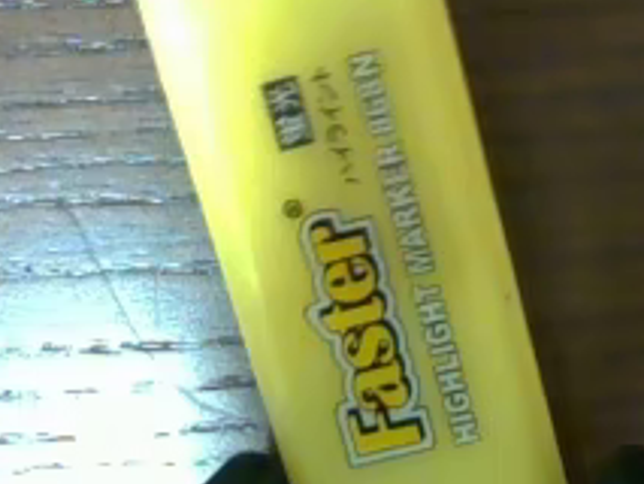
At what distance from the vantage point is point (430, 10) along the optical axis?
3.12 inches

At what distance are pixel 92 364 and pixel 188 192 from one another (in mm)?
21

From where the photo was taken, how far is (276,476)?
9.1 cm

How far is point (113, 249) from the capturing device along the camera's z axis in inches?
4.02

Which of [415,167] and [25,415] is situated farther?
[25,415]

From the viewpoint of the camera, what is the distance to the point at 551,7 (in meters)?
0.092

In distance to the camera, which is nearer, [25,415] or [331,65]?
[331,65]

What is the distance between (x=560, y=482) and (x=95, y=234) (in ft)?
0.168

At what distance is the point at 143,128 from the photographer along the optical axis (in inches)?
3.90

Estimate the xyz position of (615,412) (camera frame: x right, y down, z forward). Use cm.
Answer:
(3.0, 1.8, 10.0)

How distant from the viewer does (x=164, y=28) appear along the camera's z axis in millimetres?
82

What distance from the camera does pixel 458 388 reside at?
0.278ft

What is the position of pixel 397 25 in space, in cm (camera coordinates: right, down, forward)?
(0.6, -1.8, 7.9)

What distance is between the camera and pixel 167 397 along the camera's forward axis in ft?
0.345

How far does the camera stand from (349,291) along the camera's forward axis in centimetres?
8.4

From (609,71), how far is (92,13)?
0.166 ft

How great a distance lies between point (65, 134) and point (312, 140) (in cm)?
3.1

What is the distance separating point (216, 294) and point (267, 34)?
0.104ft

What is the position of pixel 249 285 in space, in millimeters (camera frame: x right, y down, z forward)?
(-6, 4, 85)

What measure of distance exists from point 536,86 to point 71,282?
5.1 centimetres
